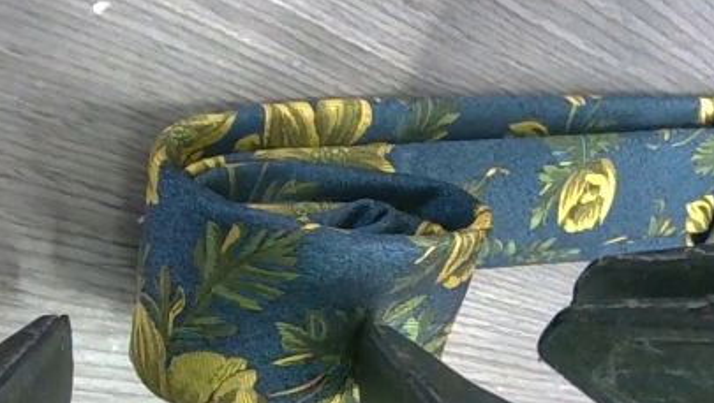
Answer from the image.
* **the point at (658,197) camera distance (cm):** 26
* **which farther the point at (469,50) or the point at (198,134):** point at (469,50)
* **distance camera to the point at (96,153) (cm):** 15
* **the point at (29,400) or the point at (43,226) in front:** point at (29,400)
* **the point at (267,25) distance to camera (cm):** 17
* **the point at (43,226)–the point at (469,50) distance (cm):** 12
